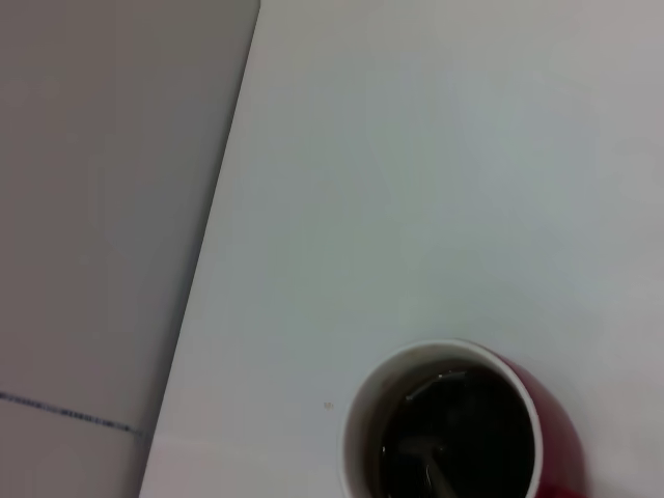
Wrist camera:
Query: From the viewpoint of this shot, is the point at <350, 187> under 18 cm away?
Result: No.
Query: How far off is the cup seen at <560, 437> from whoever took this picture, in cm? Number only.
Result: 29.9
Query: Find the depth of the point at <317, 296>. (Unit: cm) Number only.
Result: 39.4
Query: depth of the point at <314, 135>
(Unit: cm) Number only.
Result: 44.8
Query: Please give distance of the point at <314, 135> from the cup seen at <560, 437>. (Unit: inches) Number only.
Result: 10.0
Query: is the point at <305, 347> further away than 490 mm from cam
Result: No.
